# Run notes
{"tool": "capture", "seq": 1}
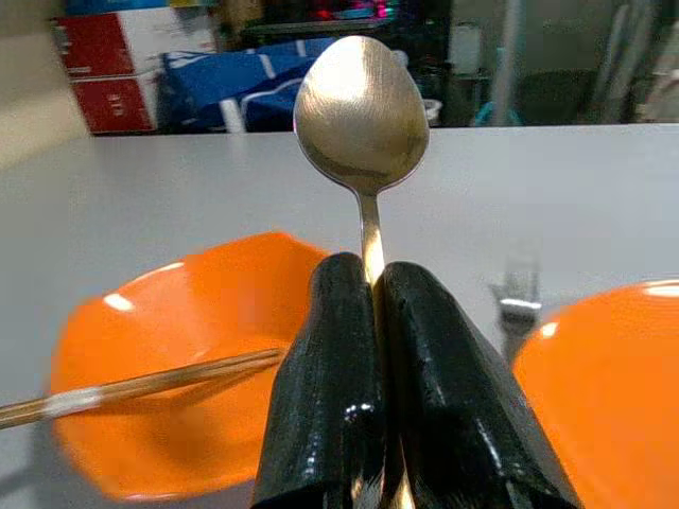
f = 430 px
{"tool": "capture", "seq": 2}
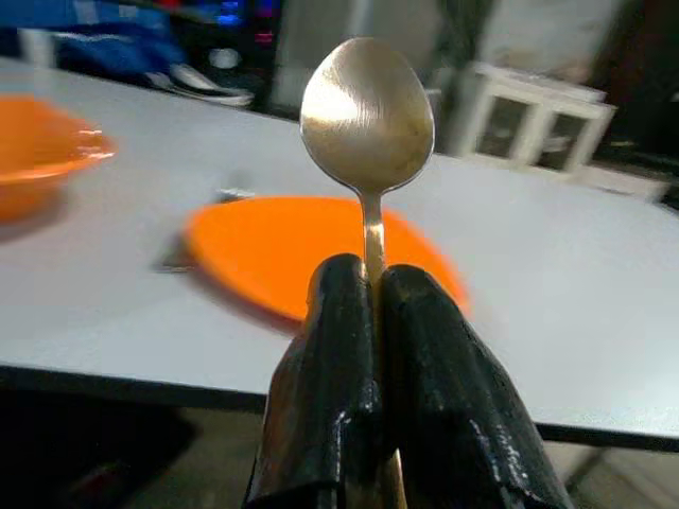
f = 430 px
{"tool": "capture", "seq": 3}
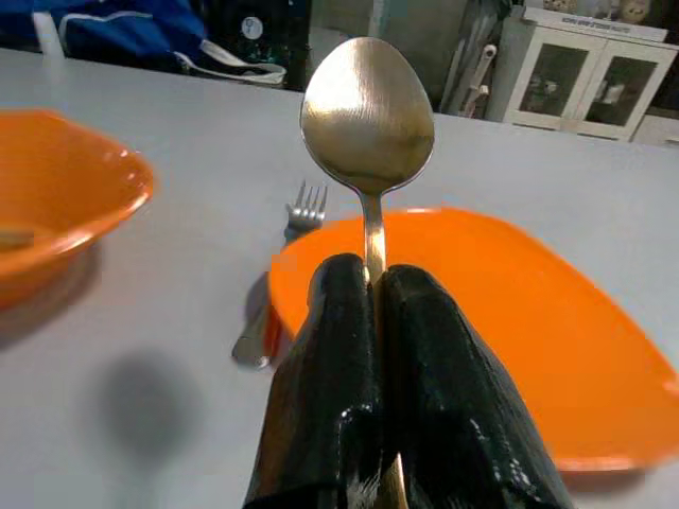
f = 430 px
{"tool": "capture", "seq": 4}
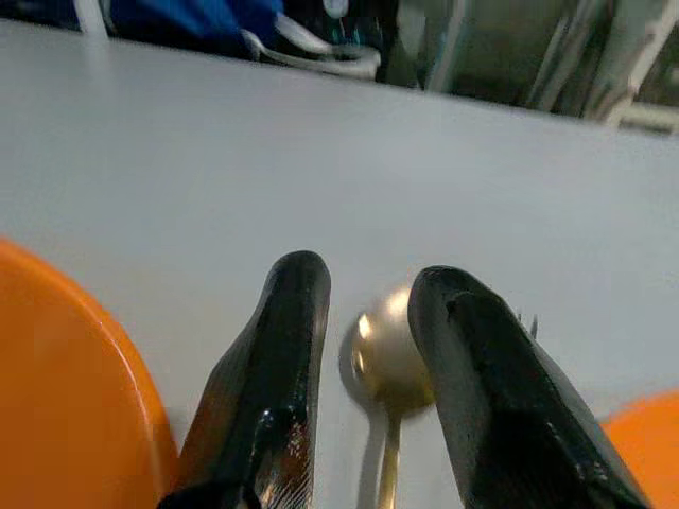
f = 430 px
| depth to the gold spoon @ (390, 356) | 0.159 metres. |
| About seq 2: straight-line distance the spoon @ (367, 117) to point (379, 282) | 0.058 metres. |
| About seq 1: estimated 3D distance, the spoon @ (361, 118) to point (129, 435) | 0.198 metres. |
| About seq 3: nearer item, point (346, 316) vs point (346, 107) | Point (346, 316). |
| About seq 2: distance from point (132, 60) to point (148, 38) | 0.065 metres. |
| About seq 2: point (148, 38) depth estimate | 0.871 metres. |
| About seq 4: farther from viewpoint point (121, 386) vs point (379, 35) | Point (379, 35). |
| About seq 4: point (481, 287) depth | 0.087 metres. |
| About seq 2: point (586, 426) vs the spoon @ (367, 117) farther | Point (586, 426). |
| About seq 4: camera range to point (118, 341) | 0.108 metres. |
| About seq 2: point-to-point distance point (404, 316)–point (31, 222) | 0.326 metres. |
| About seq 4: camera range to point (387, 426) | 0.145 metres. |
